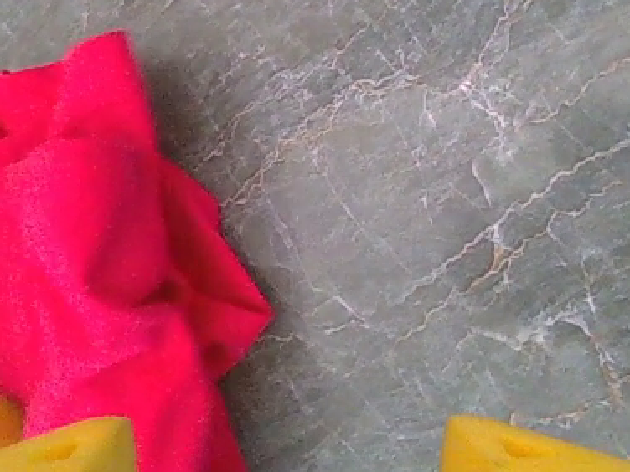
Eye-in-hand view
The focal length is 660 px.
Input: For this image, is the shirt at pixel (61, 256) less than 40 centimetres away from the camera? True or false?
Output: true
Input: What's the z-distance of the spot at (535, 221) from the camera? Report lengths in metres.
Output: It's roughly 0.192 metres from the lens.
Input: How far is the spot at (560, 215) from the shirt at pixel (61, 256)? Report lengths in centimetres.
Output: Around 14.2 centimetres.
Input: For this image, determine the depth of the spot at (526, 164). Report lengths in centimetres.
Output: Estimated at 19.1 centimetres.
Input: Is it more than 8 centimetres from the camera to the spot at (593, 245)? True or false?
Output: true
